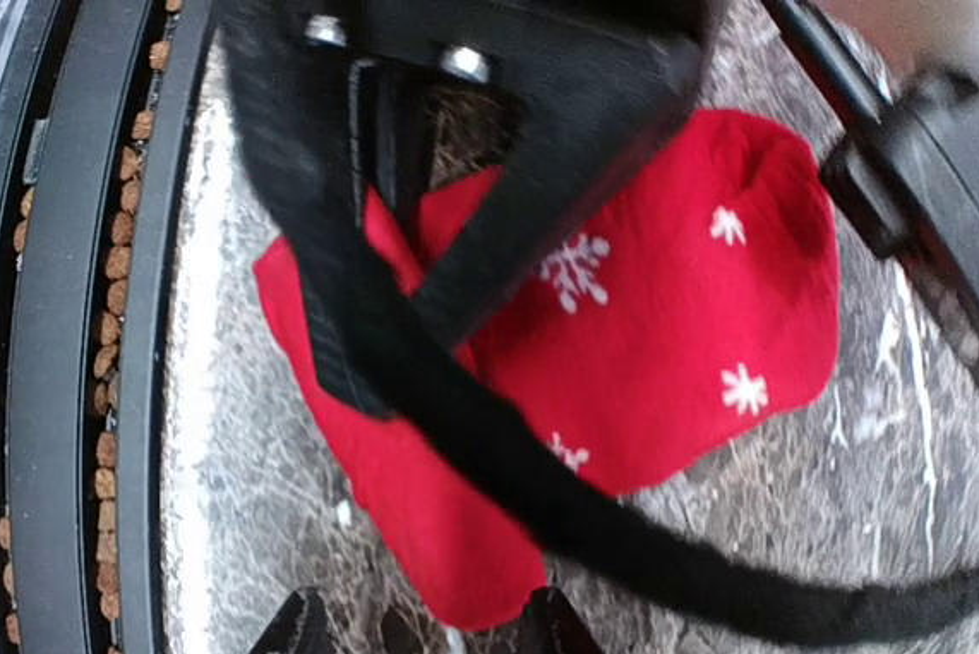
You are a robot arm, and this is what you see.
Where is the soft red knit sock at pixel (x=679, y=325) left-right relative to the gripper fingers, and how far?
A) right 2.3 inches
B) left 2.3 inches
A) right 2.3 inches
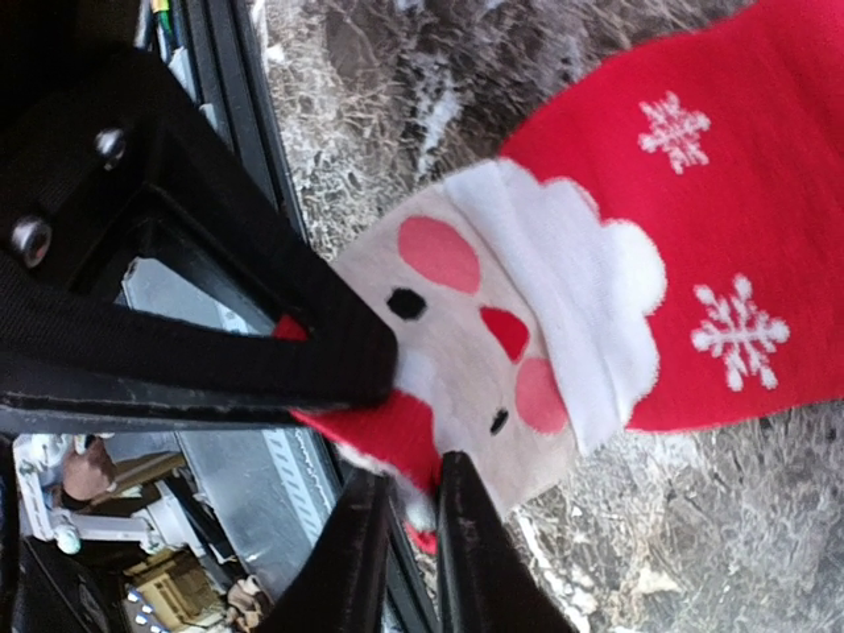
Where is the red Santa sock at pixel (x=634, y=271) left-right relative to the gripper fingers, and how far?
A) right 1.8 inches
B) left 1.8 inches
A) right 1.8 inches
